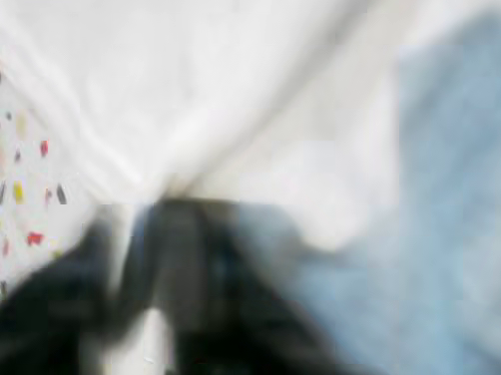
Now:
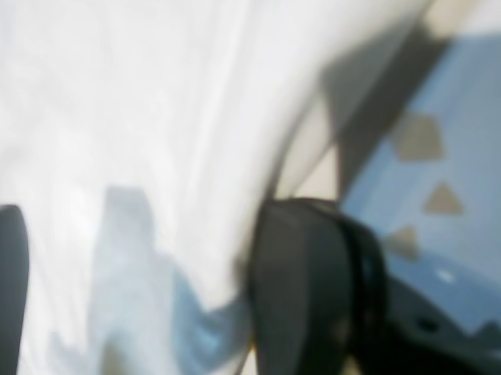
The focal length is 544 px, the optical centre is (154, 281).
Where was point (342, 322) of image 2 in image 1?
moved
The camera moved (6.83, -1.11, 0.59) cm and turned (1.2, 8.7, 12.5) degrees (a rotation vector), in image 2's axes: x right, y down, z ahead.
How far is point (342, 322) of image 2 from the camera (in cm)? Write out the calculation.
Same point in image 1: it moved, so can't triangulate
Depth ~ 7.7 cm
